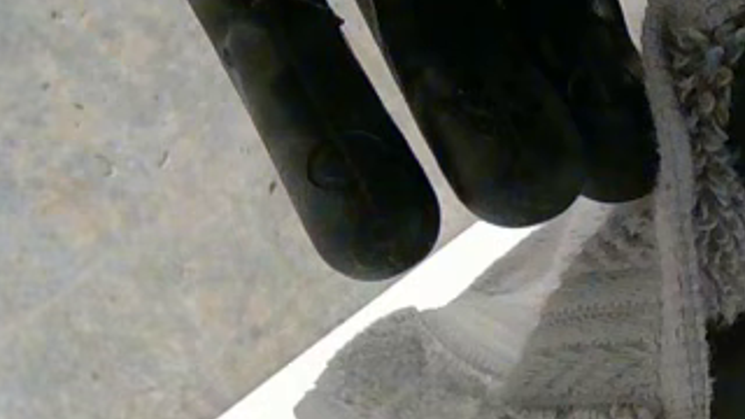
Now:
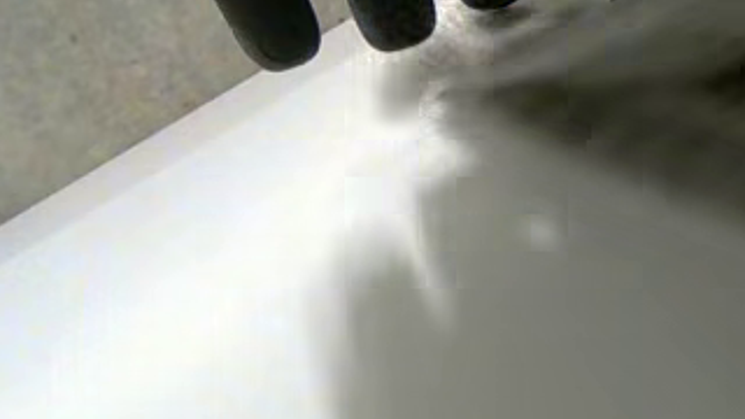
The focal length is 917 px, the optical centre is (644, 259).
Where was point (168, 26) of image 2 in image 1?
[182, 352]
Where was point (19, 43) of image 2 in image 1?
[46, 387]
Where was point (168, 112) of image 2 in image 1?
out of view
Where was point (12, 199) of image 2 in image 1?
out of view
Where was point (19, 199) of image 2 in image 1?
out of view
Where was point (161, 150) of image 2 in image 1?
out of view
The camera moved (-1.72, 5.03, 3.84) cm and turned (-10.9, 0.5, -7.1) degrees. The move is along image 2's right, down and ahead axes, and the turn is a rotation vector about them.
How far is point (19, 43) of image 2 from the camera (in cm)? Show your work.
Match in image 1: (46, 387)
Lens distortion: too large to triangulate
Estimated depth ≈ 51.7 cm
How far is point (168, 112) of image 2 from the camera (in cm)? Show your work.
Match in image 1: out of view, so can't triangulate
Estimated depth ≈ 55.6 cm
